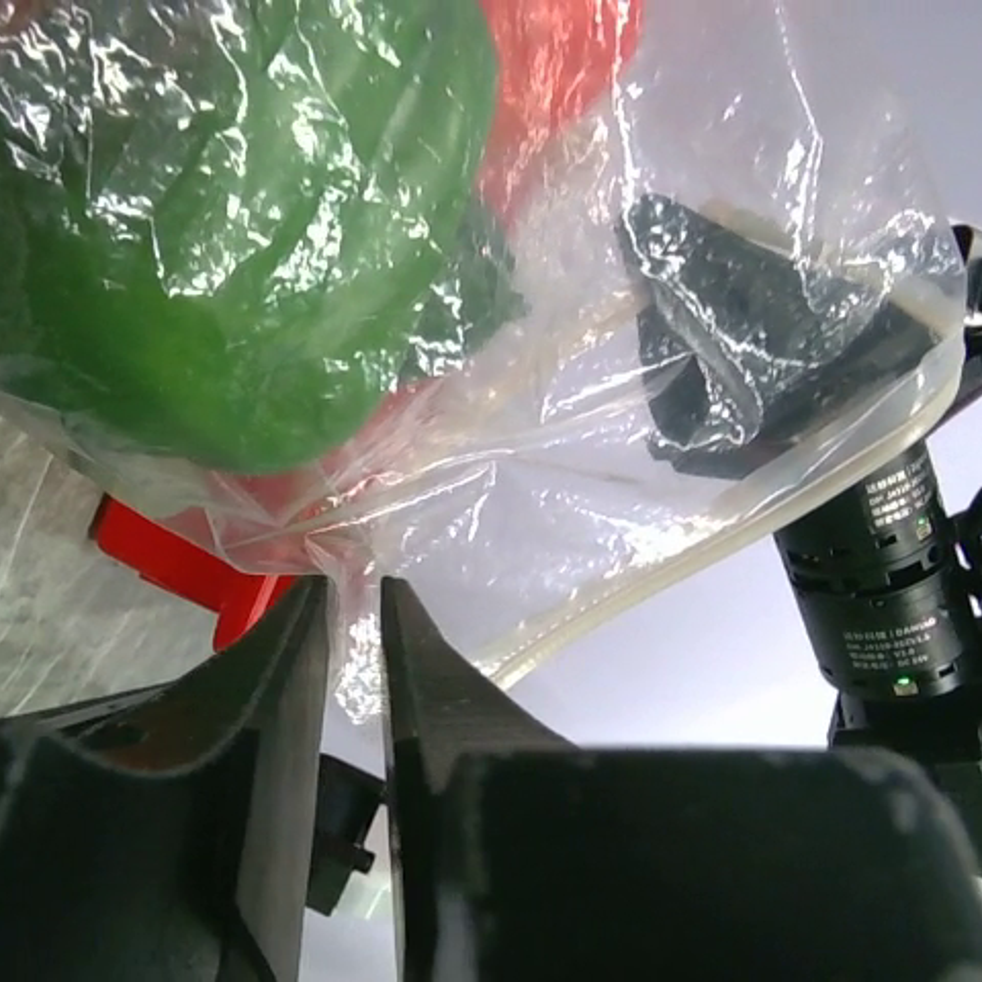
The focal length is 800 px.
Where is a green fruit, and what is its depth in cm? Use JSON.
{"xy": [199, 281], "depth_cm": 10.2}
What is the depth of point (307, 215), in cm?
10.8
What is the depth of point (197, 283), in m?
0.102
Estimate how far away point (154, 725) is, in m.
0.078
